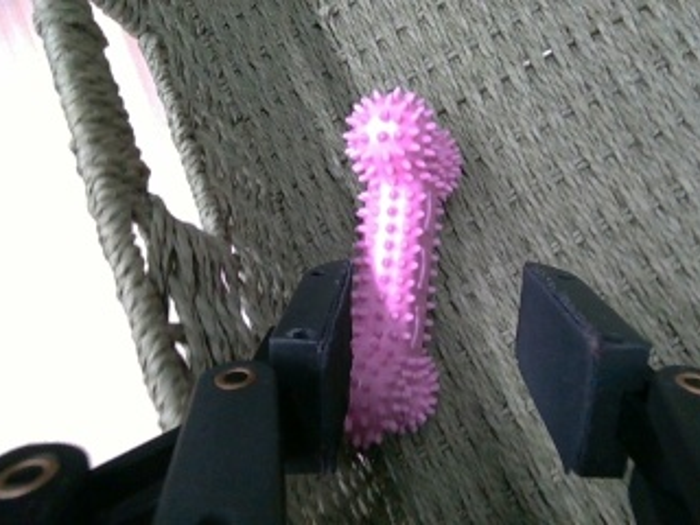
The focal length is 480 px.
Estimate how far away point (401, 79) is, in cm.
21.6
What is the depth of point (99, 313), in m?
0.24
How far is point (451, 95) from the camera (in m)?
0.21
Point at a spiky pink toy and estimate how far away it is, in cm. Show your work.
Location: (403, 152)
Edges: (403, 92), (403, 429)
Span in pixels = 429 - 92 = 337 px
Physical span ≈ 11.4 cm
Depth = focal length · physical span / span in pixels = 480 · 11.4 / 337 = 16.2 cm
